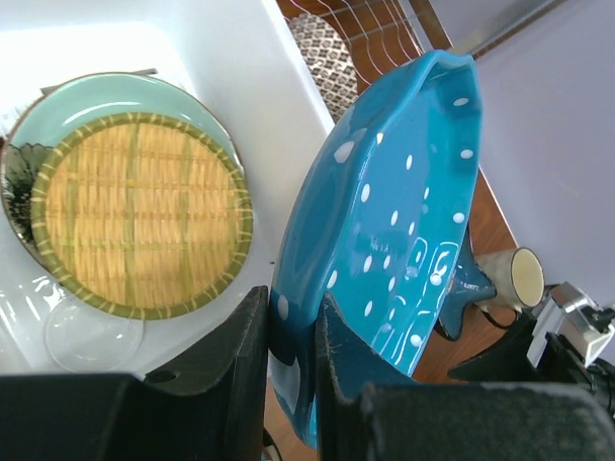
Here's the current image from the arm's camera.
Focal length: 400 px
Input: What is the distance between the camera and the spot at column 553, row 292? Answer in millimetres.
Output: Around 408 mm.
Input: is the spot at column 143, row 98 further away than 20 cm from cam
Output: Yes
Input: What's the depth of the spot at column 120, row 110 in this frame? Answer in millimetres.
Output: 347 mm or so.
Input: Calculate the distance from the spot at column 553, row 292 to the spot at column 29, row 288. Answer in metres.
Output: The distance is about 0.488 m.
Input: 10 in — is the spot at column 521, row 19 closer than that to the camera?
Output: No
